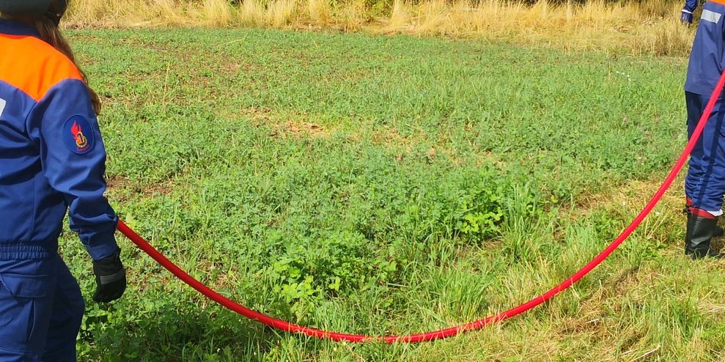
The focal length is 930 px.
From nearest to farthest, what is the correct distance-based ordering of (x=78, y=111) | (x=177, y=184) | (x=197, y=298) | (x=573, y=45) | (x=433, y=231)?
(x=78, y=111), (x=197, y=298), (x=433, y=231), (x=177, y=184), (x=573, y=45)

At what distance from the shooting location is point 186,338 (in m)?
4.76

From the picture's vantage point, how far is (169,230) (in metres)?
5.91

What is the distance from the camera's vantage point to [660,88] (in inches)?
438

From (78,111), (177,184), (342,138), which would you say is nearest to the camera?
(78,111)

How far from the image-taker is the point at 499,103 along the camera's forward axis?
32.8ft

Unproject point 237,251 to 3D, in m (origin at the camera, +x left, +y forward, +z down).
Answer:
(0.75, 5.58, 0.42)

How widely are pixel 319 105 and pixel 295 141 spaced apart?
164 centimetres

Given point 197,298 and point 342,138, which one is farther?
point 342,138

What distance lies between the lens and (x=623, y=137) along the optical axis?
8423 mm

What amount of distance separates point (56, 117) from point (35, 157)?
19cm

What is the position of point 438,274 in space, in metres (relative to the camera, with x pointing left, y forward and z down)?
(-0.44, 5.41, 0.54)

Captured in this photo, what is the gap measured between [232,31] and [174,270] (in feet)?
44.3

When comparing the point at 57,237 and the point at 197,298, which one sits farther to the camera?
the point at 197,298

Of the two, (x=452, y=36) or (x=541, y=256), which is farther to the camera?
(x=452, y=36)

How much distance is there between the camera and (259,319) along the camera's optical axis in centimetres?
447

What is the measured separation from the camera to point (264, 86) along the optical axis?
11071 mm

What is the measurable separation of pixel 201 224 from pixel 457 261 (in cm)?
167

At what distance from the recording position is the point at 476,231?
20.1 ft

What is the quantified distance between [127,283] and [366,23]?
14.3 metres

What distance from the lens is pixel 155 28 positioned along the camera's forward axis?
1734 cm

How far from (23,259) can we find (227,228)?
106 inches

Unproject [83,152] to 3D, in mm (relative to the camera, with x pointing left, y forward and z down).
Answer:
(956, 3185, -101)
